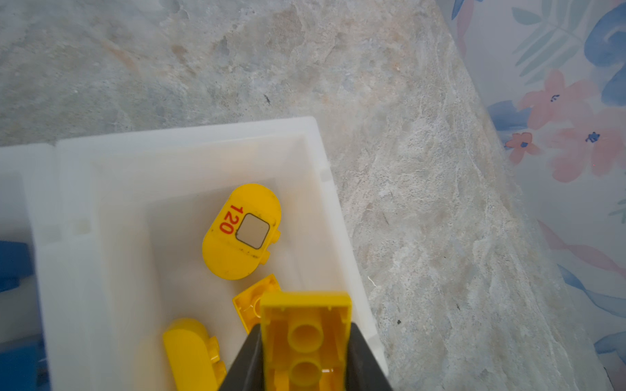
point (396,252) camera depth (cm) = 23.6
point (505,174) depth estimate (cm) = 32.9
point (367,313) vs point (472,223) closest = point (367,313)
